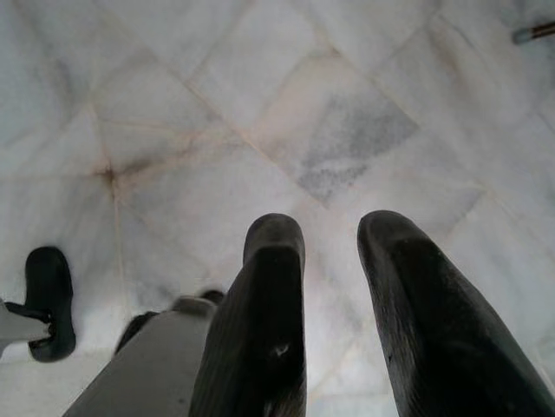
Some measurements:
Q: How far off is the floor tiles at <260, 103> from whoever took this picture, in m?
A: Depth: 0.67 m.
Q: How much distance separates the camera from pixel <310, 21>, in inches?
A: The depth is 27 in.
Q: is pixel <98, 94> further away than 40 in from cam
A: No.
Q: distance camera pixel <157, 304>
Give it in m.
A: Roughly 0.63 m from the viewpoint.
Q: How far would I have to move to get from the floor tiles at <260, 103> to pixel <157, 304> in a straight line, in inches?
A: Approximately 16 in.
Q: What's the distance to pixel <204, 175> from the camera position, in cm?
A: Maybe 65 cm.
